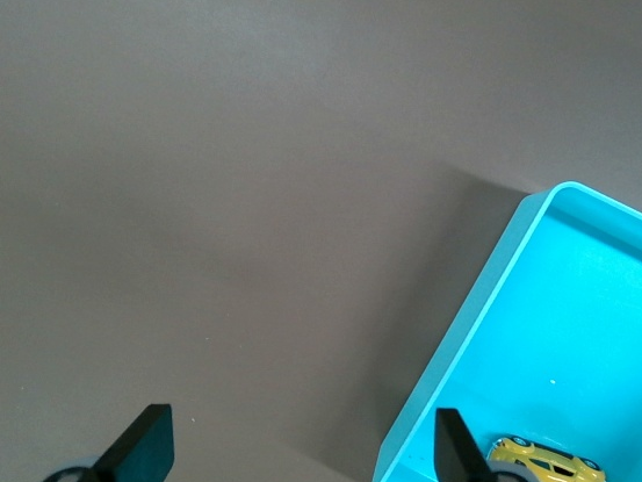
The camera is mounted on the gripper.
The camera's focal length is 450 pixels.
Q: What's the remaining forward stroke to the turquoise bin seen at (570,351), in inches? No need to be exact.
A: 10in ahead.
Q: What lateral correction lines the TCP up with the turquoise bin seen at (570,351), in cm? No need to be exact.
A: 23cm to the right, approximately.
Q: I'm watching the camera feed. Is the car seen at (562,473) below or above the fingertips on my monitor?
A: The car seen at (562,473) appears below the fingertips in the image.
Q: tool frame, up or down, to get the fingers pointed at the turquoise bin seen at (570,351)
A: You'd move down.
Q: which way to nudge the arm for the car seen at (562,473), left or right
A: Right, judging by the image.
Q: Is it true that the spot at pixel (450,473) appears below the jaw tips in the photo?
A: Yes.
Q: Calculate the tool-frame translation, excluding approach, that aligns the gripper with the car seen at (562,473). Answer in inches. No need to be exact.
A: You'd move 9in to the right and 6in down.
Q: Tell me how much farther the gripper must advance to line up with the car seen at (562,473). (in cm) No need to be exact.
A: 22cm in the pointing direction.
